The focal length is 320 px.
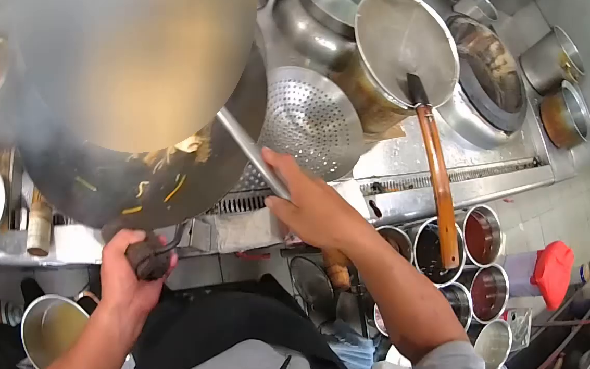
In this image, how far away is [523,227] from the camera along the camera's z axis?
1.908 meters

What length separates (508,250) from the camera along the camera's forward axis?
1.841m

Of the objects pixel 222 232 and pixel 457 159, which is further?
pixel 457 159

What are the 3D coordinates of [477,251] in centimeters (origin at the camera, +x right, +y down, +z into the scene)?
(51.6, 19.6, 79.1)

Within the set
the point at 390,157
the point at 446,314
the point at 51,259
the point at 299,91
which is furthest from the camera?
the point at 390,157

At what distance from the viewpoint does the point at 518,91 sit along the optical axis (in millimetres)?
989

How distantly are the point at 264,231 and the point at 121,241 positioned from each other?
1.061ft

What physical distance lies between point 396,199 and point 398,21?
0.441m

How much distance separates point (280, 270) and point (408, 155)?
2.790 ft

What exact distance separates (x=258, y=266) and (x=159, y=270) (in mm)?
1080

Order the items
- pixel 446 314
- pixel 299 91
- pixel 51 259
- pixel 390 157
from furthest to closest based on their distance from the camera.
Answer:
pixel 390 157 > pixel 299 91 > pixel 51 259 > pixel 446 314

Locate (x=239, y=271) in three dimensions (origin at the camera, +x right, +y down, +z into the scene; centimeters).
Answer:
(-25.1, 39.6, 141.5)

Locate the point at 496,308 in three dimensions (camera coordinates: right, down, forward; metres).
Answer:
(0.523, 0.327, 0.669)

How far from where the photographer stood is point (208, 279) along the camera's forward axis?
1310 mm

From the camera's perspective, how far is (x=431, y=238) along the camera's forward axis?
70.3cm

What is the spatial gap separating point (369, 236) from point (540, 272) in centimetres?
172.7

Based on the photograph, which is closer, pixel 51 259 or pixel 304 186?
pixel 304 186

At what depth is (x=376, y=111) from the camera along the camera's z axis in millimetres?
713

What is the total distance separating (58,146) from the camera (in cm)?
44.4

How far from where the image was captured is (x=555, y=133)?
976 mm

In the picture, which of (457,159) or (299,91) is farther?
(457,159)

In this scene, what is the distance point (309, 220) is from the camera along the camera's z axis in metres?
0.360

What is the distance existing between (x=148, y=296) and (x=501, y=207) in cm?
221.2
